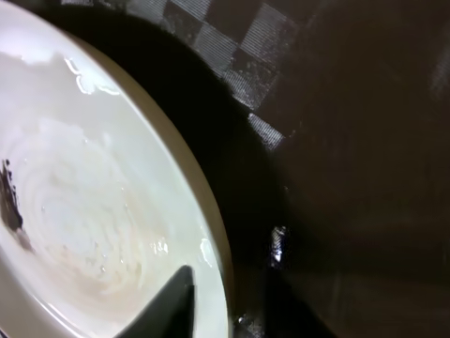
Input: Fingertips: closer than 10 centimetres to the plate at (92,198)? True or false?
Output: true
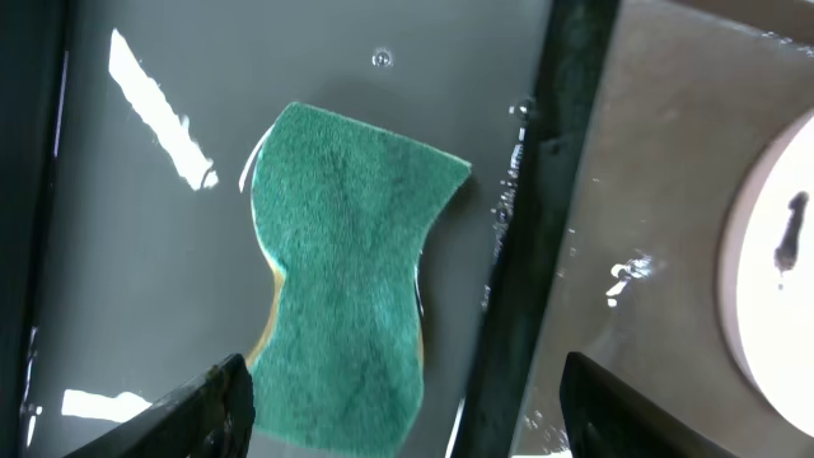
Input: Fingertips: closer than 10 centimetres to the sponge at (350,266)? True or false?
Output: true
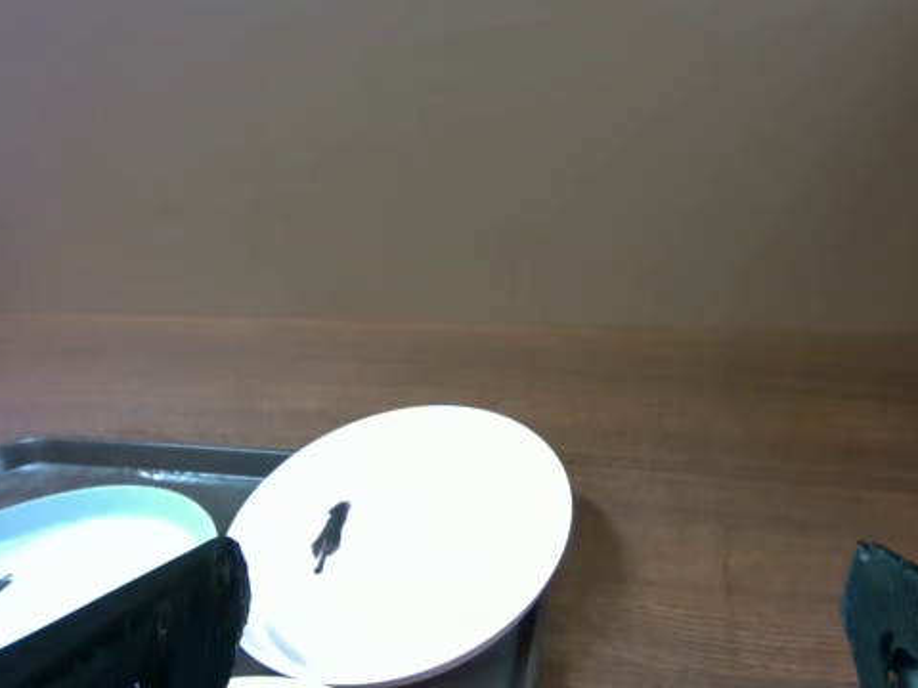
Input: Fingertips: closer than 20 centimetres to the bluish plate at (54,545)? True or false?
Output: false
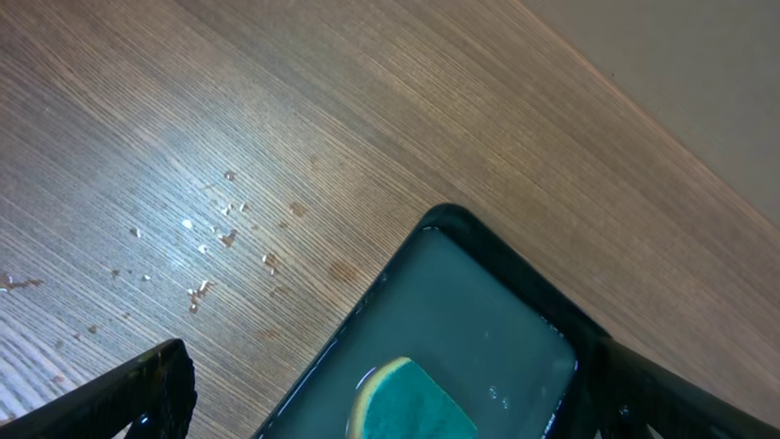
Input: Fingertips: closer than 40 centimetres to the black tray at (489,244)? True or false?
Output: true
